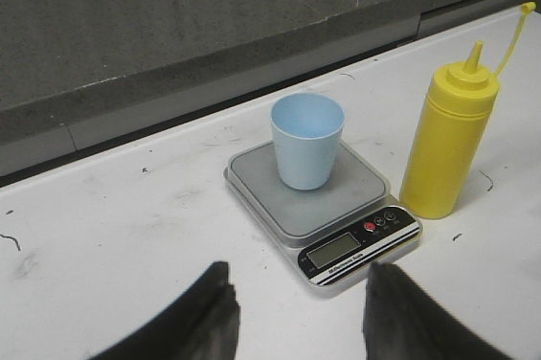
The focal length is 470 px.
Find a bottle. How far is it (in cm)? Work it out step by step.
Position in the image: (458, 105)
Edge pixels: (429, 90), (489, 114)
Size in pixels = sqrt((489 - 429)^2 + (114 - 90)^2) = 65 px
Physical size ≈ 6.0 cm
Distance = focal length * physical size / size in pixels = 470 * 6.0 / 65 = 43.4 cm
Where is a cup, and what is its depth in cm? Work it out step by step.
Position in the image: (307, 120)
Edge pixels: (307, 93), (307, 189)
Size in pixels = 189 - 93 = 96 px
Physical size ≈ 10.0 cm
Distance = focal length * physical size / size in pixels = 470 * 10.0 / 96 = 49.0 cm
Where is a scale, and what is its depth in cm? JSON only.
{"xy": [343, 225], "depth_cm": 49.1}
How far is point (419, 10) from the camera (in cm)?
79.5
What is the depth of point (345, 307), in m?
0.447
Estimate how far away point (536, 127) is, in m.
0.670
